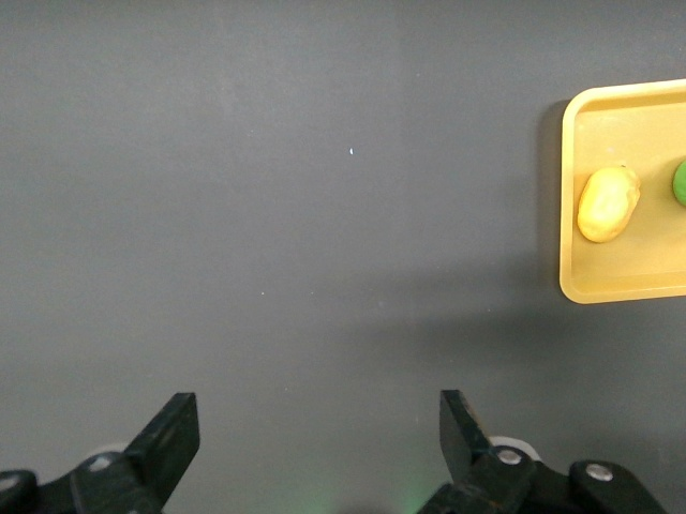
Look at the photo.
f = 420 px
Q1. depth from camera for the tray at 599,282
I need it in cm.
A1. I'd say 55.4 cm.

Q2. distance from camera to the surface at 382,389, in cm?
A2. I'd estimate 59.6 cm.

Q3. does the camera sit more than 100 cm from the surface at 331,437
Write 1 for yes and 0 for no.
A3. 0

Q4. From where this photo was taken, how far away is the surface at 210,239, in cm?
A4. Somewhere near 55.0 cm.

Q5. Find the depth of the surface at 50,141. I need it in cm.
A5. It's 52.3 cm away.

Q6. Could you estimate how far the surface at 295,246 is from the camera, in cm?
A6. Approximately 55.1 cm.

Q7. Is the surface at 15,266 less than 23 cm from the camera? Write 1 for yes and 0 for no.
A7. 0

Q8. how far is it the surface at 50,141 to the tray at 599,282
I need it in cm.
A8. It comes to 73.8 cm.

